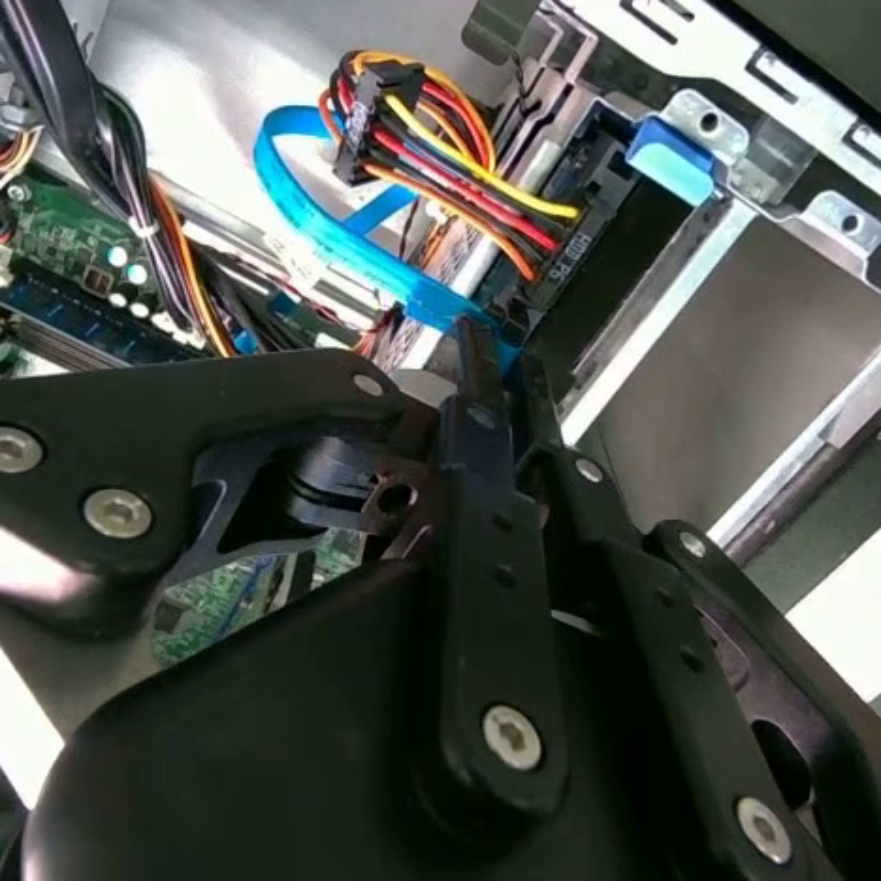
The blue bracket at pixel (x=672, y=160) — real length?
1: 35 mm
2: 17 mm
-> 2
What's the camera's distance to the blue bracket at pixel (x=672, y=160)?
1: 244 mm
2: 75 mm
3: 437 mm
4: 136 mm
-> 4
